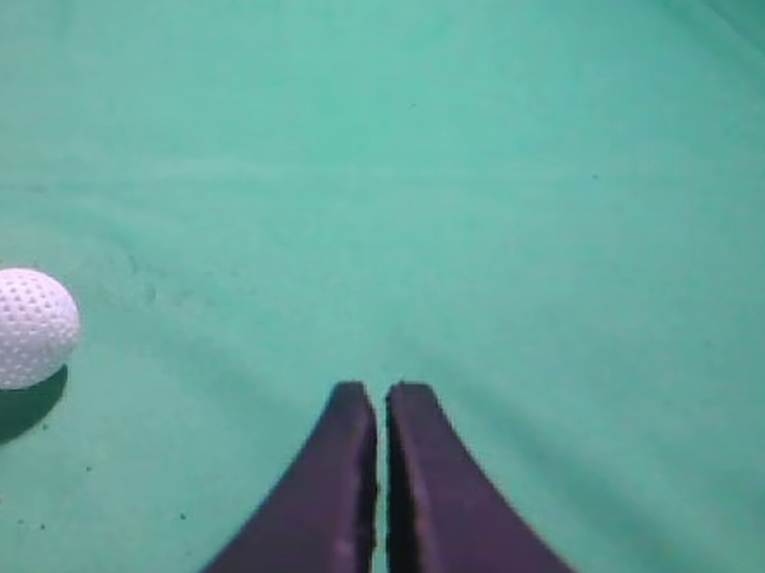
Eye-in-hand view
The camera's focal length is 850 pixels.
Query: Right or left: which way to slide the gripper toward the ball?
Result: left
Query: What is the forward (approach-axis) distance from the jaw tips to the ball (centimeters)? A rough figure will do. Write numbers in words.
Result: thirteen centimetres
